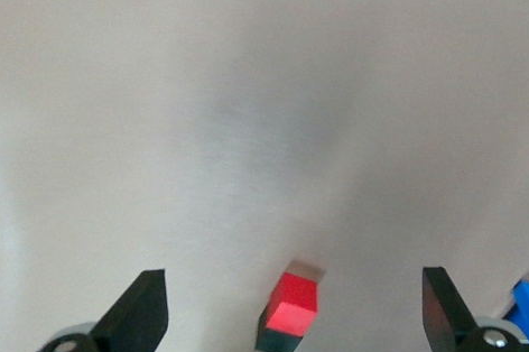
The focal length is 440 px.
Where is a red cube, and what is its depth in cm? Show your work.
Location: (294, 300)
Edges: (286, 332), (300, 278)
Size in the image = sqrt((300 - 286)^2 + (332 - 278)^2) = 56 px
True size: about 5.1 cm
Depth = focal length * true size / size in the image = 440 * 5.1 / 56 = 40.1 cm
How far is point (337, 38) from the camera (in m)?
0.304
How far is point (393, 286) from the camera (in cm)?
41.4
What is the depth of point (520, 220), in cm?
38.0
